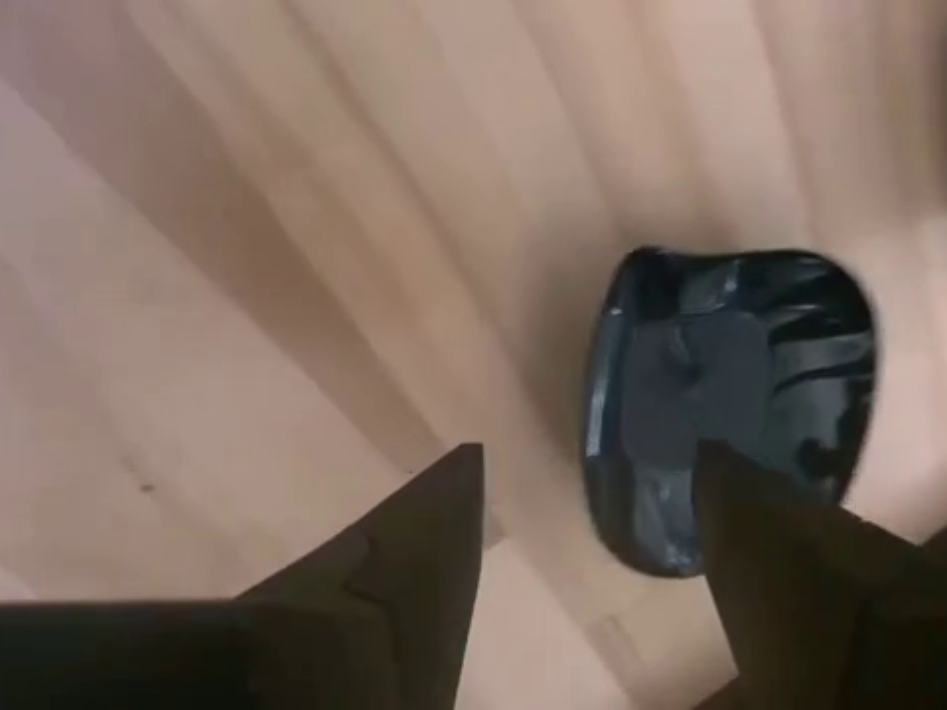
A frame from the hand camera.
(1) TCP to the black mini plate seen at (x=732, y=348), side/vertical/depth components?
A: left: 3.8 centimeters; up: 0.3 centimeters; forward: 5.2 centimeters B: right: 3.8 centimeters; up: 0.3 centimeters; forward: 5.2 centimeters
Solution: B
